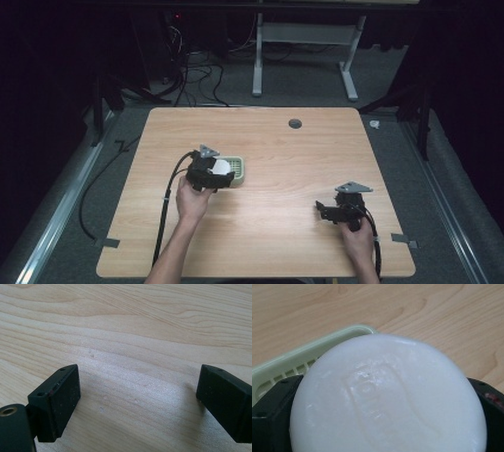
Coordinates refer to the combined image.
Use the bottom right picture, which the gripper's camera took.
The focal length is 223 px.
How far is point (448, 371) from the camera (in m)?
0.07
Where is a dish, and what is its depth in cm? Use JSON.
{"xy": [294, 364], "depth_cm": 17.8}
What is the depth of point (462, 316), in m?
0.25
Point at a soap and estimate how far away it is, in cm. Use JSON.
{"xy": [388, 418], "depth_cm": 6.7}
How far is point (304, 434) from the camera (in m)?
0.07
